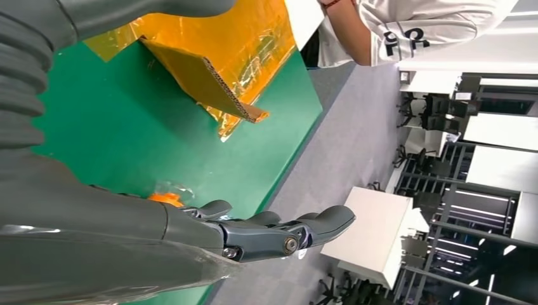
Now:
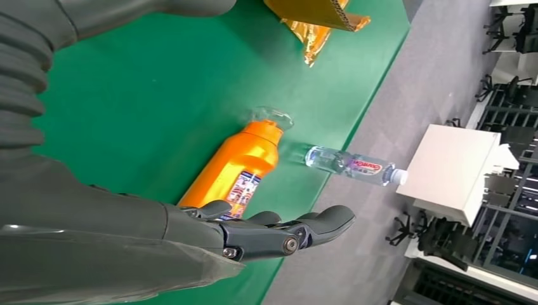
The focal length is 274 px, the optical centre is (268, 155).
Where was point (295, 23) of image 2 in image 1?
[209, 107]
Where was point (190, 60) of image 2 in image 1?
[93, 134]
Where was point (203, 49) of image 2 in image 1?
[110, 124]
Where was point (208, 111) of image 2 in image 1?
[109, 182]
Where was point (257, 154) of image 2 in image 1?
hidden
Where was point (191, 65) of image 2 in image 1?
[94, 139]
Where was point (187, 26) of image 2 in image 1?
[94, 104]
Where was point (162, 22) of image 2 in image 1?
[66, 100]
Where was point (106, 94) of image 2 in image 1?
out of view
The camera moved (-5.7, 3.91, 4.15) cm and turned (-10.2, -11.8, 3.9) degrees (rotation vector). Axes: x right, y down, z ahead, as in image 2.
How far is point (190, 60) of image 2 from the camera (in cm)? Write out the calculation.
In image 1: (93, 134)
Lens distortion: small
With the camera's turn undone = (93, 134) rotated by (10.2, 11.8, -3.9) degrees = (159, 98)
Parallax in y = 98 - 60 = 38 px
Pixels from centre = 98 - 155 = -57 px
Depth = (focal length * move down - pixels from centre * move ahead) / parallax = (274 * 3.91 - (-57) * 4.15) / 38 = (1071.34 - (-236.55)) / 38 = 1307.89 / 38 = 34.4 cm
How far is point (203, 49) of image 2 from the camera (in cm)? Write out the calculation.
In image 1: (110, 124)
Lens distortion: small
With the camera's turn undone = (110, 124) rotated by (10.2, 11.8, -3.9) degrees = (171, 87)
Parallax in y = 87 - 49 = 38 px
Pixels from centre = 87 - 155 = -68 px
Depth = (focal length * move down - pixels from centre * move ahead) / parallax = (274 * 3.91 - (-68) * 4.15) / 38 = (1071.34 - (-282.2)) / 38 = 1353.54 / 38 = 35.6 cm
